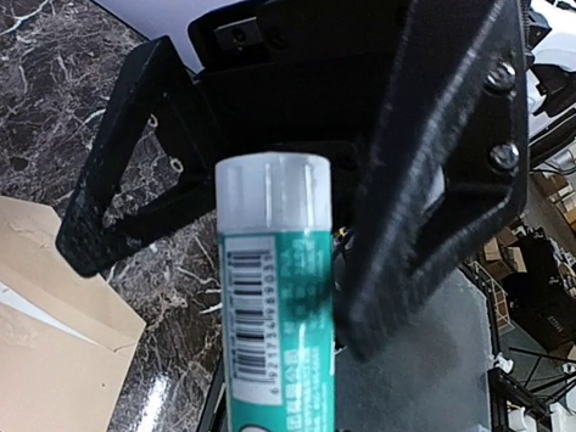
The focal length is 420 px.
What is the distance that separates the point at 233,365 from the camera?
0.077 metres

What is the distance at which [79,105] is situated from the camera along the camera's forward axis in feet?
1.268

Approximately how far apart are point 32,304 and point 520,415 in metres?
0.781

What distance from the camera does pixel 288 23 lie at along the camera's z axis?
11.2 cm

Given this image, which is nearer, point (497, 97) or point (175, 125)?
point (497, 97)

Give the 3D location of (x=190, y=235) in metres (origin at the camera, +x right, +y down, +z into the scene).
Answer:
(-0.095, 0.019, 0.399)

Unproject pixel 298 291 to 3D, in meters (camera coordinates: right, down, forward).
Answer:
(0.002, 0.014, 0.076)

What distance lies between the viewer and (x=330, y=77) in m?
0.119

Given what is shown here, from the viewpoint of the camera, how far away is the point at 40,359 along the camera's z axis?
0.797 ft

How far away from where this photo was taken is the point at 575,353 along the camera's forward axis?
10.478 feet

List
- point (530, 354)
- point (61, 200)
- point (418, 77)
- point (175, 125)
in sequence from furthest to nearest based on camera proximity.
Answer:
1. point (530, 354)
2. point (61, 200)
3. point (175, 125)
4. point (418, 77)

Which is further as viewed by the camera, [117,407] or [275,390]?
[117,407]

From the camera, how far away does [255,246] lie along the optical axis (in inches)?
2.99

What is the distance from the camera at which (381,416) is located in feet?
1.427

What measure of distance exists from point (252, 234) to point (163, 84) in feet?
0.234

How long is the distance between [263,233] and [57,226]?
25.1 centimetres

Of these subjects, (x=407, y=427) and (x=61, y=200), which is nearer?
(x=61, y=200)

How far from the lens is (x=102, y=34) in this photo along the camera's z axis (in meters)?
0.465

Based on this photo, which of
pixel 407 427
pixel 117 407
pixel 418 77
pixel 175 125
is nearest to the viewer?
pixel 418 77

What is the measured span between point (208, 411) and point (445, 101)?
318mm

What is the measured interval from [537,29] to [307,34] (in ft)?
0.618

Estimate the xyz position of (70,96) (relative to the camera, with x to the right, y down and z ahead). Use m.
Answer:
(-0.225, -0.126, 0.382)
